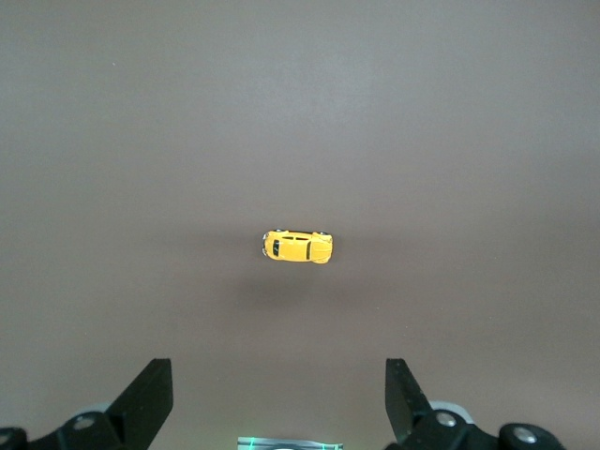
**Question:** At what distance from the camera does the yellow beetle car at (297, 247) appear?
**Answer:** 55.5 cm.

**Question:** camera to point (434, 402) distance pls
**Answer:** 64.8 cm.

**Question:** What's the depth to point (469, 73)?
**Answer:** 52.9 cm.

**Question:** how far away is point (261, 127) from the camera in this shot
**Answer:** 54.9 cm.

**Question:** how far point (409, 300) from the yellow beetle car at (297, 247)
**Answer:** 21.4 cm.

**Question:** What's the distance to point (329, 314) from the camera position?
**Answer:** 61.5 cm.

